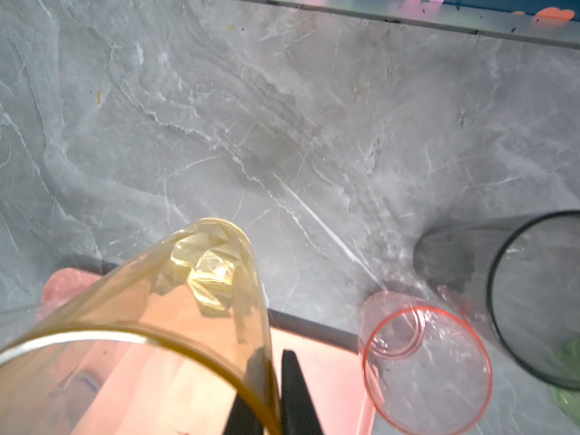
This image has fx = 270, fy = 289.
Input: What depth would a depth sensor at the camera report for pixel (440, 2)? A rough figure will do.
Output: 31cm.
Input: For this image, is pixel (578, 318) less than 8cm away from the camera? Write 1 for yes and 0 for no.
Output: 0
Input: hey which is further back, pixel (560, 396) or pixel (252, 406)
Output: Pixel (560, 396).
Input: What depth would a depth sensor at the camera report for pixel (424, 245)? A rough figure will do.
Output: 27cm.
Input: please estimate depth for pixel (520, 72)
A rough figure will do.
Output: 29cm.
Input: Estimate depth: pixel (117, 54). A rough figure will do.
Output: 31cm.
